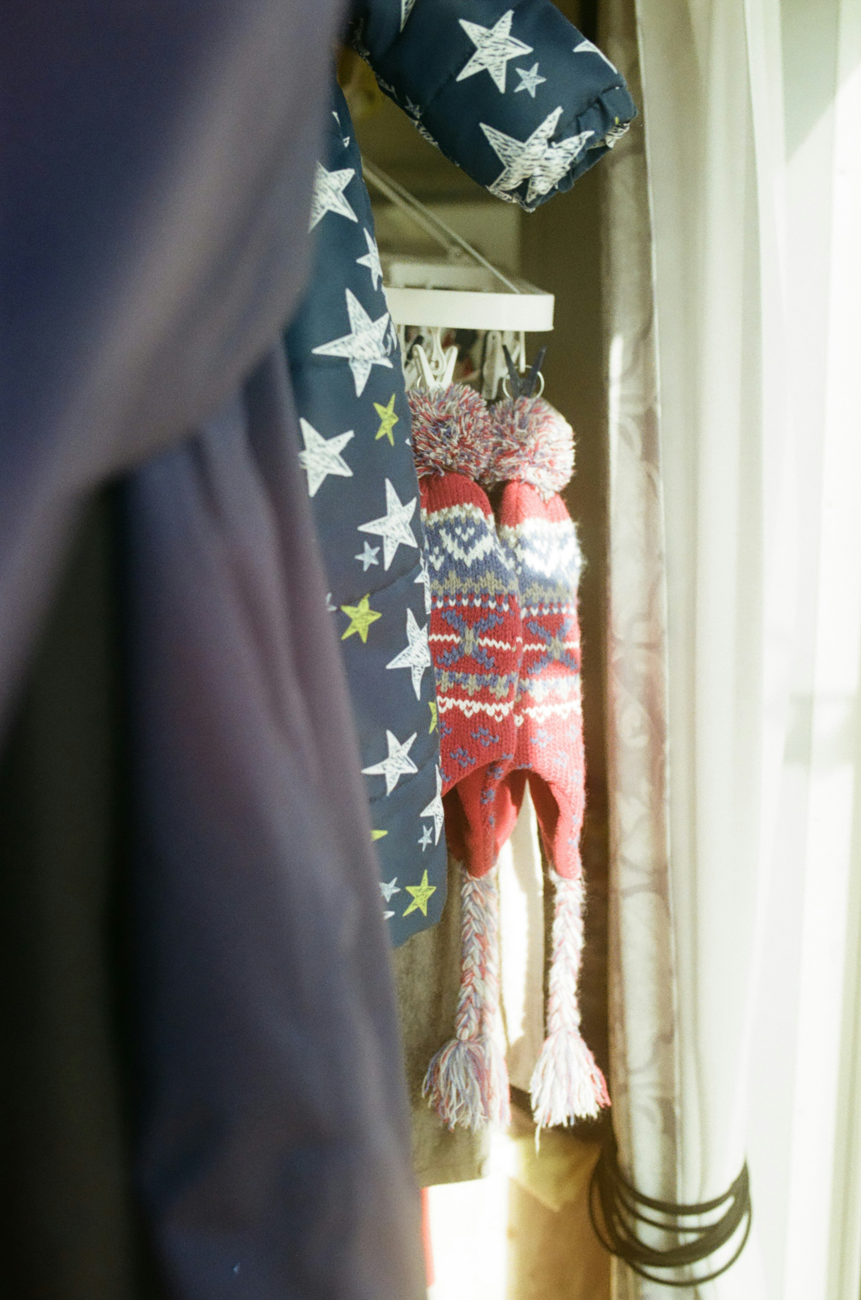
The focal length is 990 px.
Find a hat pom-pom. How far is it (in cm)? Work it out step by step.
Location: (530, 445)
Edge pixels: (507, 398), (552, 494)
Size in pixels = sqrt((552 - 507)**2 + (494 - 398)**2) = 106 px
Actual size ~ 7.0 cm
Distance from the camera = focal length * actual size / size in pixels = 990 * 7.0 / 106 = 65.4 cm
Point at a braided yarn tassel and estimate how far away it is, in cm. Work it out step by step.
Location: (564, 1040)
Edge pixels: (566, 879), (566, 1123)
Size in pixels = 1123 - 879 = 244 px
Actual size ~ 17.2 cm
Distance from the camera = focal length * actual size / size in pixels = 990 * 17.2 / 244 = 69.8 cm
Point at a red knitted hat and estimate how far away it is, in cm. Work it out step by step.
Location: (466, 723)
Edge pixels: (461, 385), (482, 1123)
Size in pixels = sqrt((482 - 461)**2 + (1123 - 385)**2) = 738 px
Actual size ~ 47.0 cm
Distance from the camera = focal length * actual size / size in pixels = 990 * 47.0 / 738 = 63.0 cm
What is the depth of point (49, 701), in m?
0.27
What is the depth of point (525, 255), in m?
0.87
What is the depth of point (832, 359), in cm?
68.4
